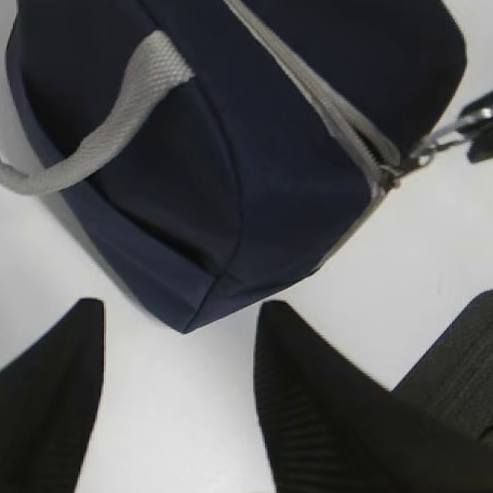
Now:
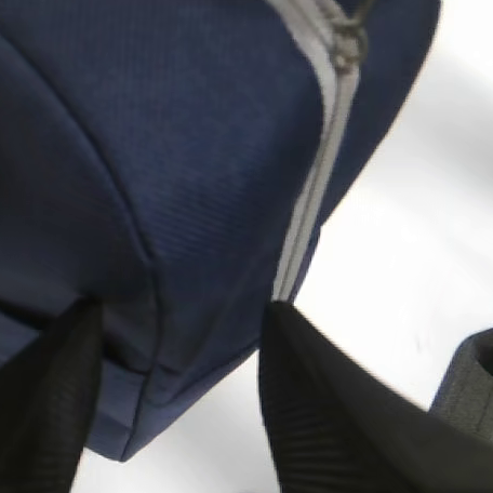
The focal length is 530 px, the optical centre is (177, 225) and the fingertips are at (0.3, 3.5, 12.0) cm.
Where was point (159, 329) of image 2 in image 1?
[233, 256]
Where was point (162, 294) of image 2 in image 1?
[242, 240]
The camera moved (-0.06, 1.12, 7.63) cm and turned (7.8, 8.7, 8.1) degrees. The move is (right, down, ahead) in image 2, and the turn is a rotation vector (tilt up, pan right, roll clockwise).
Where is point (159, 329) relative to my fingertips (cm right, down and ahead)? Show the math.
Match in image 1: (233, 256)
Lens distortion: small, but the point shifts too little to triangulate reliably
Estimated depth ≈ 11.2 cm
Right of the camera = (x − centre x) × depth / focal length = (159 − 177) × 11.2 / 530 = -0.4 cm
Down from the camera = (y − centre y) × depth / focal length = (329 − 225) × 11.2 / 530 = 2.2 cm
Offset = (right, down, depth) − fingertips = (-0.4, 2.2, 11.2) − (0.3, 3.5, 12.0) = (-0.7, -1.3, -0.8) cm
Between the fingers? maybe
